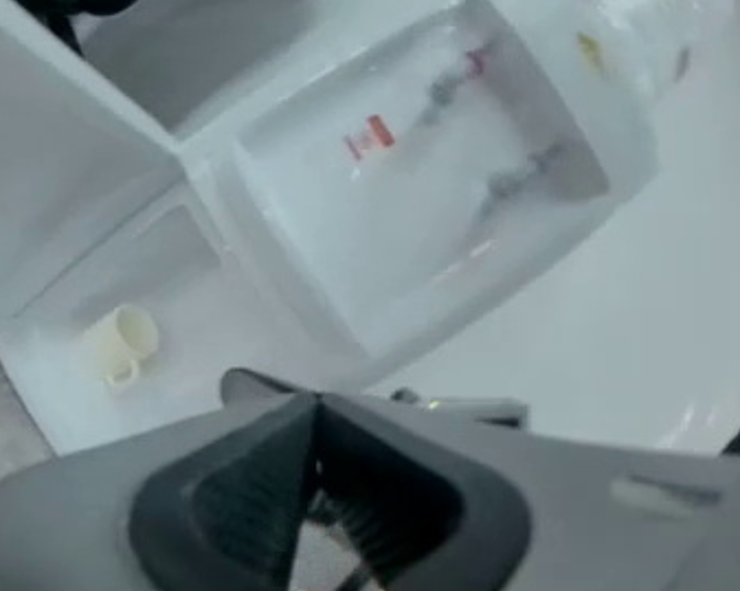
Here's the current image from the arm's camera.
> depth of the spot at pixel <337, 154>
I need it in centimetres. Just the number.
28.1
> Quick one: depth of the spot at pixel <249, 60>? I need it in centimetres. Just the number.
64.1
> Depth reading at the spot at pixel <71, 394>? I need it in centimetres. Just the number.
32.7
> What's the distance from my viewpoint to the spot at pixel <130, 236>? I need it in centimetres. Just the number.
30.1
> Distance between the spot at pixel <209, 165> and the spot at pixel <337, 154> please
I need it in centimetres. Just the number.
11.6
> Looking at this photo, what's the depth of the spot at pixel <205, 47>? I need it in centimetres. Just the number.
62.4
> Guess how far the spot at pixel <449, 299> is from the lens. I need it in centimetres. Just the number.
30.5
